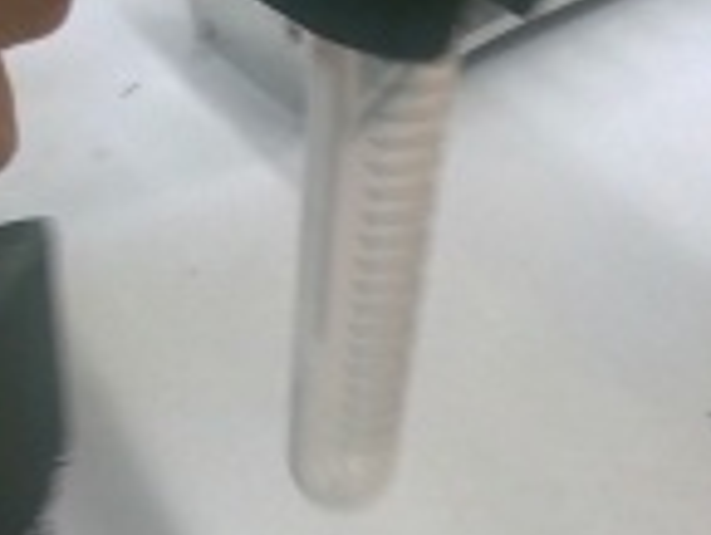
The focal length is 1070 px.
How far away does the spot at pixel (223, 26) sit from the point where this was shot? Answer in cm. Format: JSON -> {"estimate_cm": 39.3}
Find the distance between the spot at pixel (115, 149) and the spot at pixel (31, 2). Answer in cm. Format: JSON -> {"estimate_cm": 20.3}
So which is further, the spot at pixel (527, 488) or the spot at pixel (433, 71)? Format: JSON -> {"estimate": "spot at pixel (527, 488)"}
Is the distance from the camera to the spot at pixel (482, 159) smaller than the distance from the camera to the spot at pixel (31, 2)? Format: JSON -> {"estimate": false}
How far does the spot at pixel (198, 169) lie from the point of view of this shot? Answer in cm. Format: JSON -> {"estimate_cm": 35.8}
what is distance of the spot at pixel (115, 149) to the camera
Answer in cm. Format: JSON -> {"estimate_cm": 37.1}
